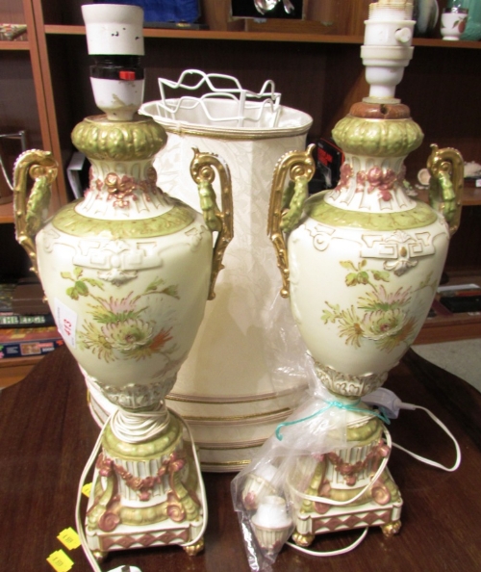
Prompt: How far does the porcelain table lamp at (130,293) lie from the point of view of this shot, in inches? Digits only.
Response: 26.0

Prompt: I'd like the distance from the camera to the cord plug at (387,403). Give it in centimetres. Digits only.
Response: 91.5

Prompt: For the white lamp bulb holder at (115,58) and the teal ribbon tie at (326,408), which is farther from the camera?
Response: teal ribbon tie

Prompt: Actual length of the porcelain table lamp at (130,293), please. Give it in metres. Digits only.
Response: 0.451

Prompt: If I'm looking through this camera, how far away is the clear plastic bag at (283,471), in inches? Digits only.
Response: 31.5

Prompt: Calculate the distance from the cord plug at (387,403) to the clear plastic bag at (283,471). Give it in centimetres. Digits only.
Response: 17.6

